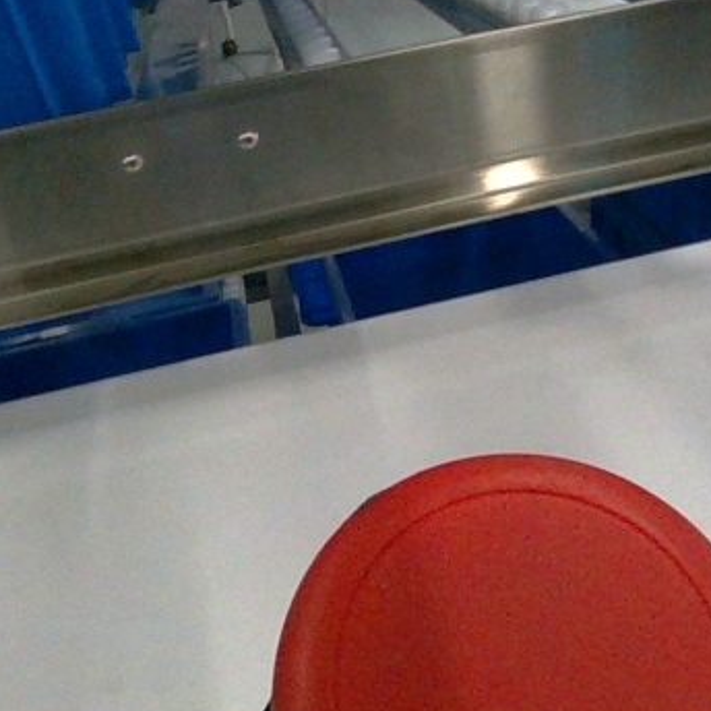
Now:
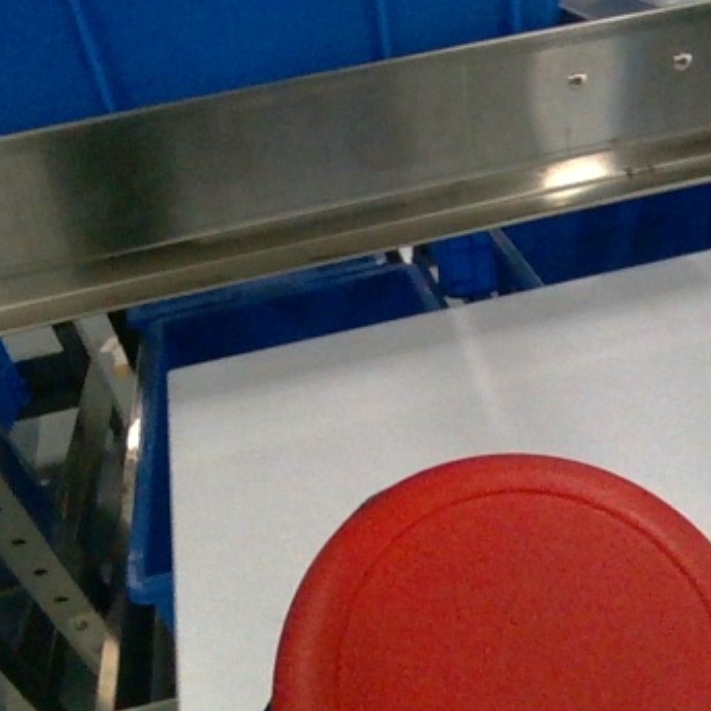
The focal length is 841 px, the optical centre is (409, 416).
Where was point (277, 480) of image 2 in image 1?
out of view
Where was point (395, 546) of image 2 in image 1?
on the gripper
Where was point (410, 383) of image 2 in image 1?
[30, 464]
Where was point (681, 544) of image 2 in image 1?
on the gripper
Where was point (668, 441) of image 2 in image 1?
[255, 532]
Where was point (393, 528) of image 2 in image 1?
on the gripper
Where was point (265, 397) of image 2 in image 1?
out of view
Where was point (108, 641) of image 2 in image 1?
out of view
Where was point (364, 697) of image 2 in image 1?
on the gripper
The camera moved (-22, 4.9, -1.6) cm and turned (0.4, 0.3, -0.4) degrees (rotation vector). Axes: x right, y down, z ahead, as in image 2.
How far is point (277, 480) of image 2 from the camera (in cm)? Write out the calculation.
In image 1: out of view, so can't triangulate
Depth by eye ≈ 44.9 cm
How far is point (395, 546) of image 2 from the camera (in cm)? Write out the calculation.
In image 1: it moves with the camera, so can't triangulate
Depth by eye ≈ 6.9 cm
